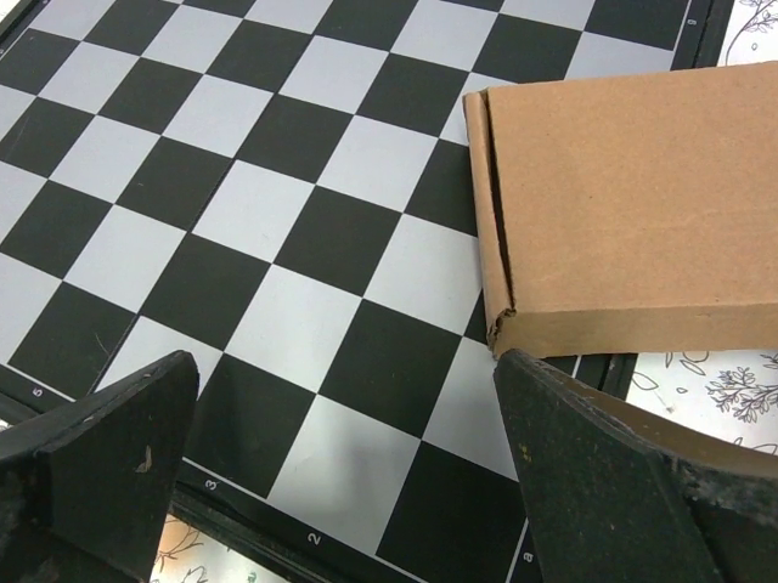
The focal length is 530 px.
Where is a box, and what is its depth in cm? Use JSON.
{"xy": [666, 181], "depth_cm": 15.1}
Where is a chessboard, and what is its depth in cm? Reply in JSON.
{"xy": [180, 181], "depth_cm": 20.7}
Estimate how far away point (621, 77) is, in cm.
16.7
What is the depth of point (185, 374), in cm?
14.0
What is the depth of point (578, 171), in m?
0.156
